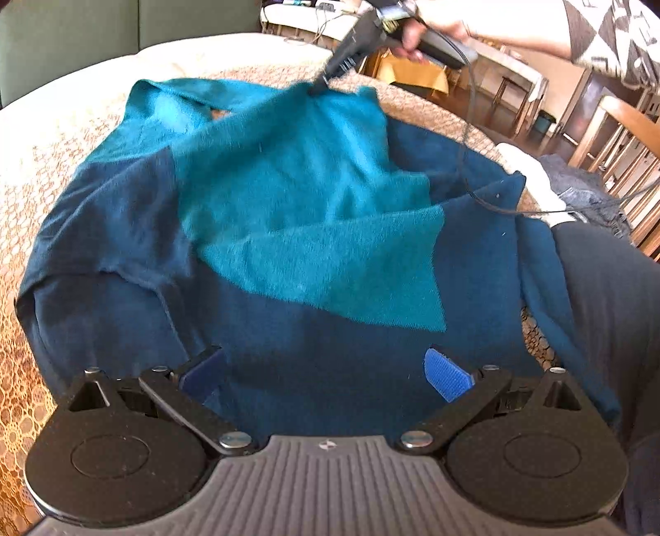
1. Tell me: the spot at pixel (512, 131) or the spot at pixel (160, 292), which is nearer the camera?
the spot at pixel (160, 292)
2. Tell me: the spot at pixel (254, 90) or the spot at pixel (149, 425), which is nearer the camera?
the spot at pixel (149, 425)
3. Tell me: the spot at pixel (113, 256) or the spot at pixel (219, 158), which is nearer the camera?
the spot at pixel (113, 256)
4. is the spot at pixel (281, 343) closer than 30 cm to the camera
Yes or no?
yes
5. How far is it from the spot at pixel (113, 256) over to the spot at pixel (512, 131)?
356.6 cm
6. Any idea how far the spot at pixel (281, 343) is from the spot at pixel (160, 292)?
7.3 cm
